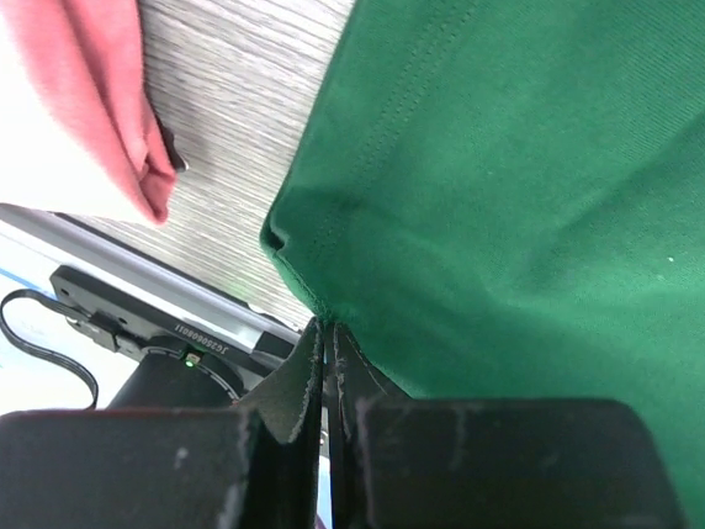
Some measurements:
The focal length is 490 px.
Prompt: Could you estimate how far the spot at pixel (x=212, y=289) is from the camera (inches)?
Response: 11.2 inches

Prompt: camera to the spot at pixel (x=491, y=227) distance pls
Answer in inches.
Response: 6.1 inches

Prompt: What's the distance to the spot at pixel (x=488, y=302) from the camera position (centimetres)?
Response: 17.3 centimetres

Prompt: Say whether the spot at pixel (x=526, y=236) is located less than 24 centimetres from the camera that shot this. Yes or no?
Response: yes

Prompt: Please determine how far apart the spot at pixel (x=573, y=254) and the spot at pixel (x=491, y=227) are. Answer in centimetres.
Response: 2.5 centimetres

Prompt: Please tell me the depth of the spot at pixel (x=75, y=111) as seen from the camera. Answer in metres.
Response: 0.136 metres

